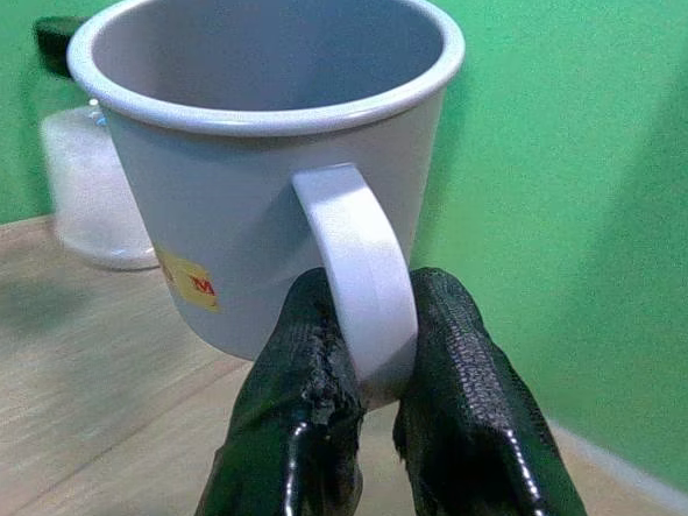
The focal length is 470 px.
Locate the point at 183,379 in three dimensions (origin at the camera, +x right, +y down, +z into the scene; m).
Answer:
(-0.095, 0.072, 0.277)

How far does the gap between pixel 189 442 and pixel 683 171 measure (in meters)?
0.275

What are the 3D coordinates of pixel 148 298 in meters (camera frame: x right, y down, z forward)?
(-0.139, 0.029, 0.332)

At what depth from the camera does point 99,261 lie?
343 mm

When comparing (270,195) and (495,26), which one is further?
(495,26)

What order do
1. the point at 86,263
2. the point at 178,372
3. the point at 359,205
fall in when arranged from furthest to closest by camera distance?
1. the point at 86,263
2. the point at 178,372
3. the point at 359,205

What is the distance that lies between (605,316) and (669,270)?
3.9cm

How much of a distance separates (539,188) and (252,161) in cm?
21.3

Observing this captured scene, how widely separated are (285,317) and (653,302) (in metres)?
0.239

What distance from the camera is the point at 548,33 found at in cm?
22.9

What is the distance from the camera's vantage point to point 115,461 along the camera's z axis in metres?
0.230

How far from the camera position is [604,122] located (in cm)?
23.0

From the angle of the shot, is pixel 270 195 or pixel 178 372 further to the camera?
pixel 178 372

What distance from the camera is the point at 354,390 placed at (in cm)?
6.3

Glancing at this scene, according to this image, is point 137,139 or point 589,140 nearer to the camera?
point 137,139

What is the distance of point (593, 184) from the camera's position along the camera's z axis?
9.52 inches

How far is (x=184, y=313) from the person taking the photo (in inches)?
5.22

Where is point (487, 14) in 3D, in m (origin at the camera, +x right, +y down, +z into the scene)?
(0.073, -0.125, 0.240)

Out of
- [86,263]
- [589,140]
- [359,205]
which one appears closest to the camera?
[359,205]

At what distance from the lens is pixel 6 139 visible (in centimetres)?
34.4

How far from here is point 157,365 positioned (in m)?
0.283

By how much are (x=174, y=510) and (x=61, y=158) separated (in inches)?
9.41
